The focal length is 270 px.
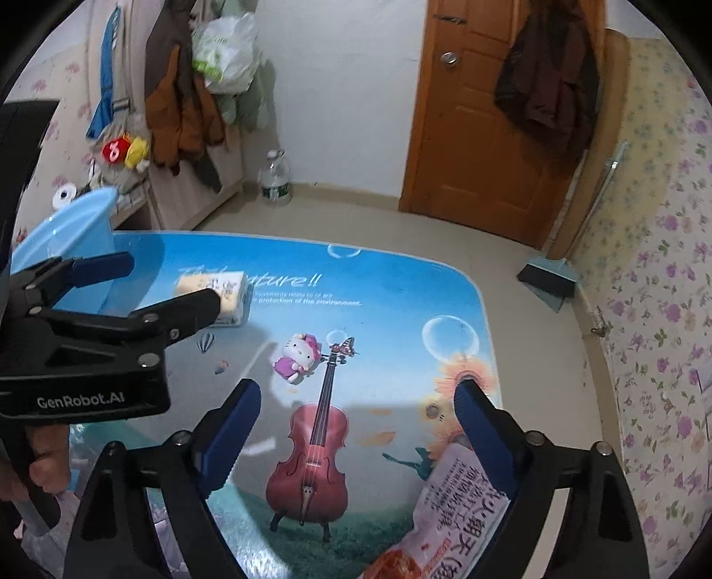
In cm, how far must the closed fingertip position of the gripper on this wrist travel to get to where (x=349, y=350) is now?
7.1

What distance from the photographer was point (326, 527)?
0.371 feet

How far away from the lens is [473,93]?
35.68 inches

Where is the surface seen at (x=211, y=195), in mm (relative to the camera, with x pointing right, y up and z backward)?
(-805, 606, -1257)

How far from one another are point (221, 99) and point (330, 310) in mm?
1188

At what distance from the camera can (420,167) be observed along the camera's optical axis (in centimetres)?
127.4

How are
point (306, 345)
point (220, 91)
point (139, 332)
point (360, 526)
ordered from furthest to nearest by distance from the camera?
1. point (220, 91)
2. point (306, 345)
3. point (360, 526)
4. point (139, 332)

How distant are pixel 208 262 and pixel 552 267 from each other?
134.1 centimetres

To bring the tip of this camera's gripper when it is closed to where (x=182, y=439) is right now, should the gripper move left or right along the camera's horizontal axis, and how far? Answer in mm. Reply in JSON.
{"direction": "left", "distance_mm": 55}

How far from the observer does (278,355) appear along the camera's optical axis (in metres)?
0.192

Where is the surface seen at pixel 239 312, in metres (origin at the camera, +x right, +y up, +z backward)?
(-0.093, -0.006, -0.201)

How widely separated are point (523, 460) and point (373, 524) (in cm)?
10.3

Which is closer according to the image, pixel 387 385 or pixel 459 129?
pixel 387 385

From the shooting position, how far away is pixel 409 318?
0.227 meters

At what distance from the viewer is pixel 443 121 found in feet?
3.480

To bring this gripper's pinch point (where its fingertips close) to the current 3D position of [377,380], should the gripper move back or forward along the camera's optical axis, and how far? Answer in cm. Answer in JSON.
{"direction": "forward", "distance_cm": 5.5}

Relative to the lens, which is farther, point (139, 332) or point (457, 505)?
point (457, 505)

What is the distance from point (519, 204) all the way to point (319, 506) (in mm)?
1602

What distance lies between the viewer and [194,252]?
0.273 m

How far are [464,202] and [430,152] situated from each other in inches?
13.33

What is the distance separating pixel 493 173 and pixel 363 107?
0.752m

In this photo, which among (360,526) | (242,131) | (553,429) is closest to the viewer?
(360,526)

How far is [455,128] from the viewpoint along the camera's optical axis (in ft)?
3.509

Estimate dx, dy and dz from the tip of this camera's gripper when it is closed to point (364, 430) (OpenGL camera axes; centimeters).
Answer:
(0.4, -4.2, -2.9)

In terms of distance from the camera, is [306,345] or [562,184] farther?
[562,184]

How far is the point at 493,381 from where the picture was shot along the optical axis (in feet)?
0.611

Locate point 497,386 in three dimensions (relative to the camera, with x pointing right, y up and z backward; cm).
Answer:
(10.8, -6.2, -18.3)
